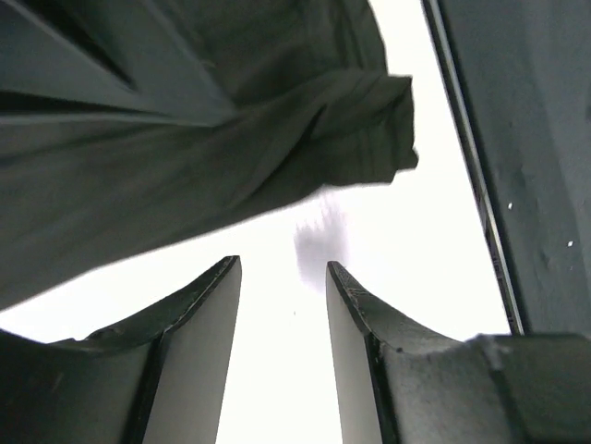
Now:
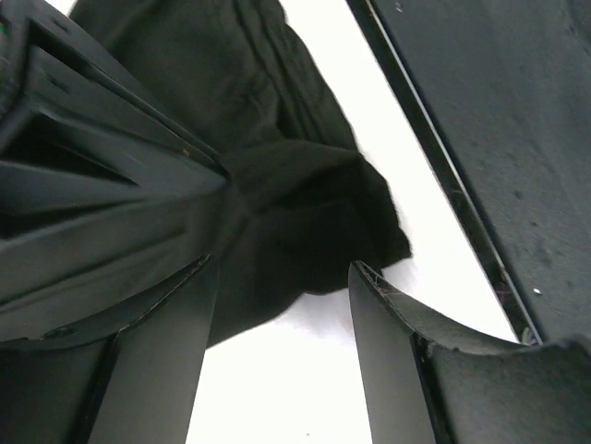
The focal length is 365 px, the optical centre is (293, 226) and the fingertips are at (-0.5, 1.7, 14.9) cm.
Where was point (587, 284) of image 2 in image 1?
[550, 204]
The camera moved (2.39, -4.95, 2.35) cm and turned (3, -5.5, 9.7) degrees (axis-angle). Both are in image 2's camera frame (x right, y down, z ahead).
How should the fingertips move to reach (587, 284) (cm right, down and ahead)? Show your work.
Match in image 1: (550, 204)
Lens distortion: small
Corrected for the turn = (550, 204) rotated by (-3, 5.5, -9.7) degrees = (598, 173)
Shift in y = 173 - 284 = -111 px
Pixels from centre = 173 - 226 = -53 px
Depth = (focal length * move down - pixels from centre * move ahead) / shift = (365 * (-4.95) - (-53) * 2.35) / (-111) = (-1806.75 - (-124.55)) / (-111) = -1682.2 / (-111) = 15.2 cm
Right of the camera: about 12.5 cm
Down from the camera: about 2.4 cm
From the fingertips = (right, down, depth) - fingertips = (12.5, 2.4, 15.2) - (-0.5, 1.7, 14.9) = (13.0, 0.7, 0.3) cm
Would the fingertips close on that exact spot? no
